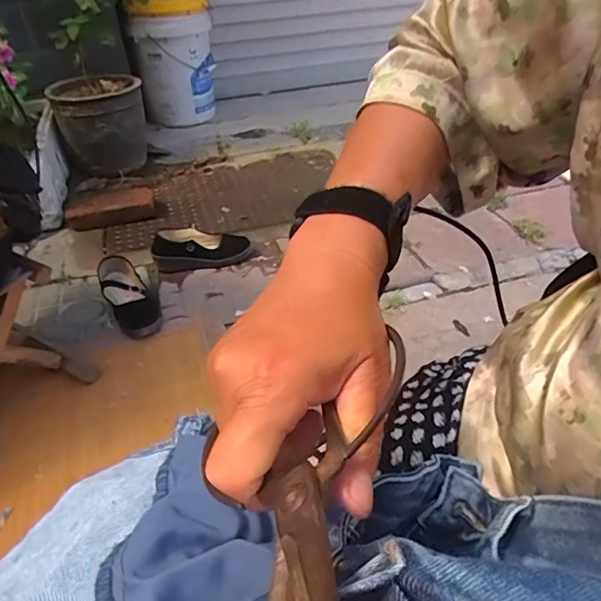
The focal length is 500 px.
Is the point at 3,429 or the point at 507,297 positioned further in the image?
the point at 507,297

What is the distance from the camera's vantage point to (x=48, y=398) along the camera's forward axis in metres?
0.876

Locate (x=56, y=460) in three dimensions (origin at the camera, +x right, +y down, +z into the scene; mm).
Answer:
(-388, 255, 799)

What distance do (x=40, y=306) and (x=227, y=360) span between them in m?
1.068

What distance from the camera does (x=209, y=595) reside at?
210 mm

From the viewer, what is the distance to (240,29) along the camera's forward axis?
2.035 meters

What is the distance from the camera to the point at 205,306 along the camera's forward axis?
1100 mm

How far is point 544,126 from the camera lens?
11.00 inches

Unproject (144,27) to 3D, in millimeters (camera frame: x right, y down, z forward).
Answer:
(-519, -909, 1672)

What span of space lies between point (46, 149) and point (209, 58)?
0.699 m

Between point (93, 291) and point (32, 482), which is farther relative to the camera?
point (93, 291)

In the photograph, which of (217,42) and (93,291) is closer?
(93,291)

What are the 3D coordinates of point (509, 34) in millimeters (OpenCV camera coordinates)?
(114, -145, 273)

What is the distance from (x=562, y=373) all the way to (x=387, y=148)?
0.155 metres

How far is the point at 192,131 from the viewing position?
1.905 m

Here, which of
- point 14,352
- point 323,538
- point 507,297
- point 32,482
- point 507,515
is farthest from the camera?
point 507,297

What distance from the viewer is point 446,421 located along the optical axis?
1.103ft

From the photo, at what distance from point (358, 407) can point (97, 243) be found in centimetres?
130.2

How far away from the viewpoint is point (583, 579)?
0.486ft

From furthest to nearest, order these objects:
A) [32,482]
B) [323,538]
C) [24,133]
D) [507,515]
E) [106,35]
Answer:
[106,35] → [24,133] → [32,482] → [507,515] → [323,538]

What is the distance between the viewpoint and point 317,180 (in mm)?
1681

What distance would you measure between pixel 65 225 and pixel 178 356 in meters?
0.694

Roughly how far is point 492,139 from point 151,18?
171.9 cm
